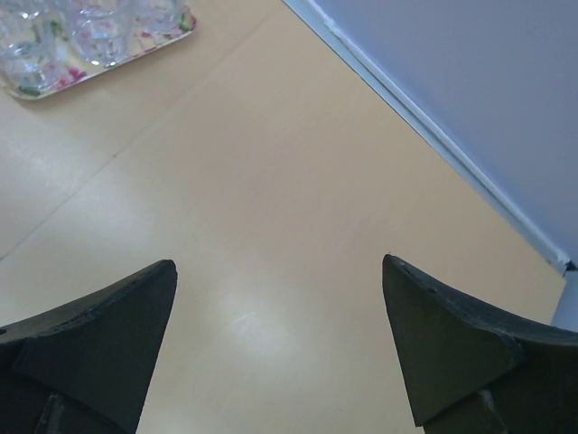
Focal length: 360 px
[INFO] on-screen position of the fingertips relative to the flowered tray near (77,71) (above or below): below
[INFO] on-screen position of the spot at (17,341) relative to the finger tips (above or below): below
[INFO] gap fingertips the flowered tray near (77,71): 0.358 m
